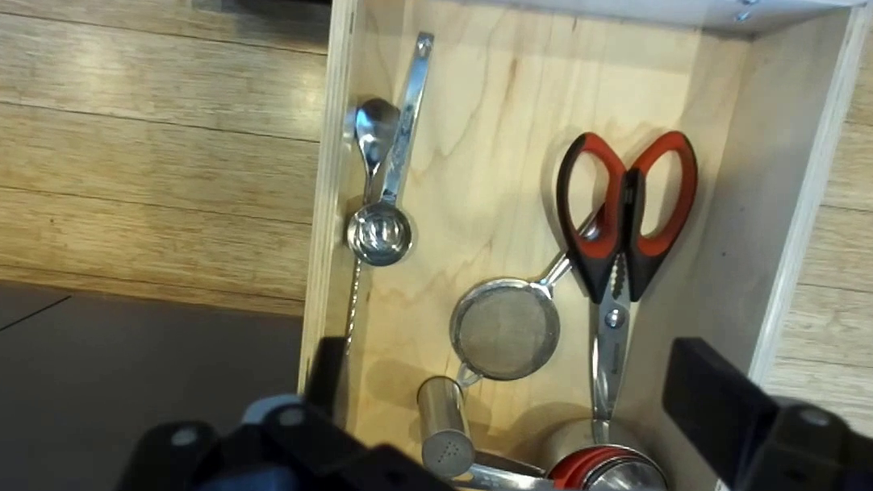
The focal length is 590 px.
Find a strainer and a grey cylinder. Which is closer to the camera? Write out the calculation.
Strainer: at (506, 325), depth ≈ 41.3 cm
Grey cylinder: at (449, 450), depth ≈ 35.3 cm
Comparison: 35.3 < 41.3
Answer: grey cylinder
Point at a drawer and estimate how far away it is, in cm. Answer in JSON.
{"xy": [553, 69], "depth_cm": 37.5}
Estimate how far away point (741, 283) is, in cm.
35.1
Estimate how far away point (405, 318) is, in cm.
41.8
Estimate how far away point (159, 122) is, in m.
0.991
